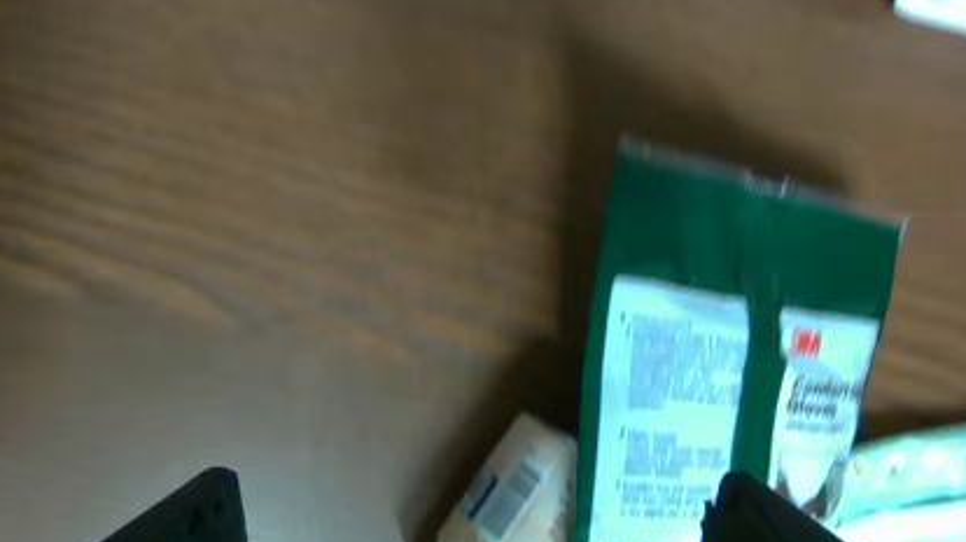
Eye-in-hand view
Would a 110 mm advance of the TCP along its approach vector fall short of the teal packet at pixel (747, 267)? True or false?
true
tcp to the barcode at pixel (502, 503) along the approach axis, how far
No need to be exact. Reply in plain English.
I'd say 120 mm.
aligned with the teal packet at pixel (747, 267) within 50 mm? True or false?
false
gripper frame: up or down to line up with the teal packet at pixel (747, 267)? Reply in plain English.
Move the gripper down.
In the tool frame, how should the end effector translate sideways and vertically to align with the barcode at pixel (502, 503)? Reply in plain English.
Shift 12 mm right and 118 mm down.
